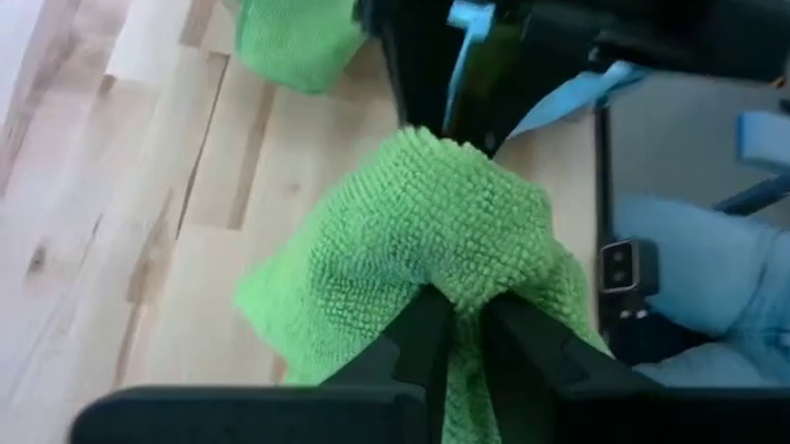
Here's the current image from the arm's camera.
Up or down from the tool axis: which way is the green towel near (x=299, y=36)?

up

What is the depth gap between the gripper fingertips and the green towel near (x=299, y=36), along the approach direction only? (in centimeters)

21.1

